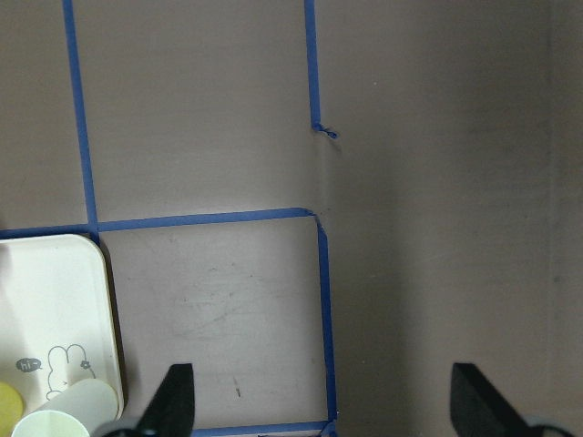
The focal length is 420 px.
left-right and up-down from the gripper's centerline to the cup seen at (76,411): 9 inches left, then 6 inches down.
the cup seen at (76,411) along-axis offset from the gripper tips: 8 inches.
